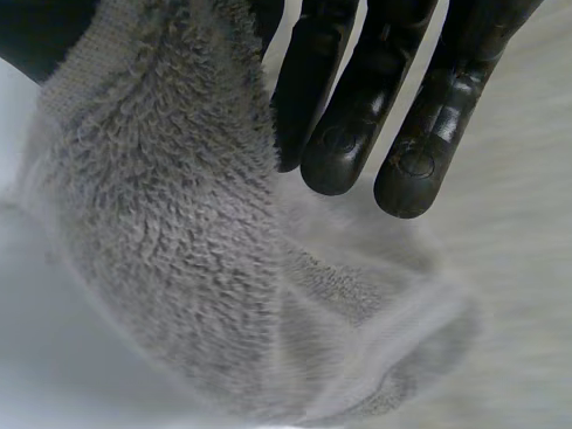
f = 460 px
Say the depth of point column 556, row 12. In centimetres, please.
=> 52.9 cm.
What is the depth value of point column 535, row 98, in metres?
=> 0.527 m.
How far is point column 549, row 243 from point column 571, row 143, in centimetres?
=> 11.3 cm.
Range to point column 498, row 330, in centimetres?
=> 51.6 cm.
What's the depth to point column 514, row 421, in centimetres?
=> 50.4 cm.
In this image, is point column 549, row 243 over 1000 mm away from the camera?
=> No.
